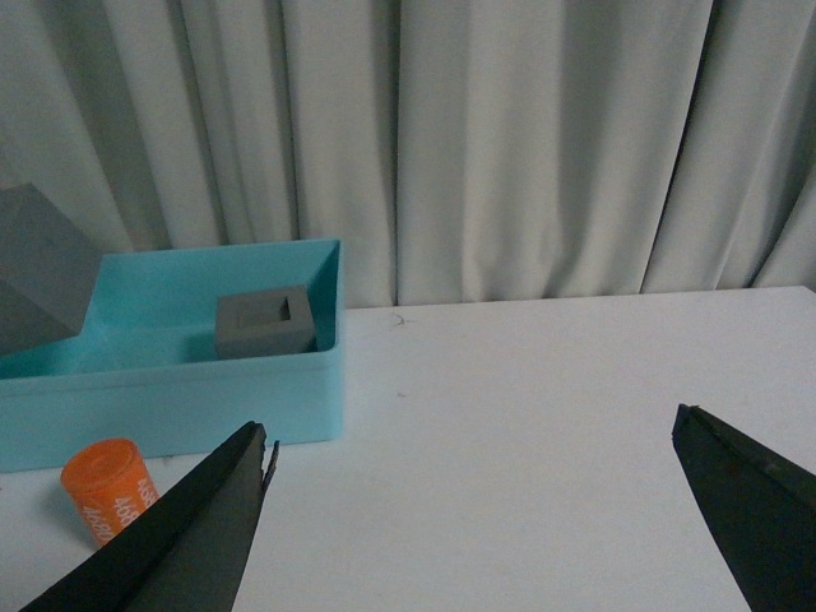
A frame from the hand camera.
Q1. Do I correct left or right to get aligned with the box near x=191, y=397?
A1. left

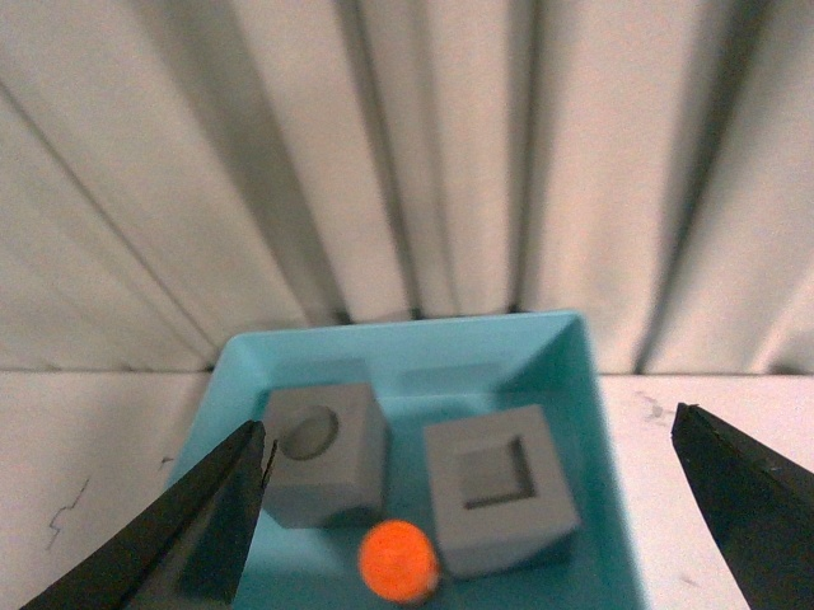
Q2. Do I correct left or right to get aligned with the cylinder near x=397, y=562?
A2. left

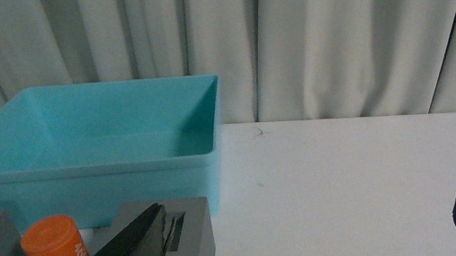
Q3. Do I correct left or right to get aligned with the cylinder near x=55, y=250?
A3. left

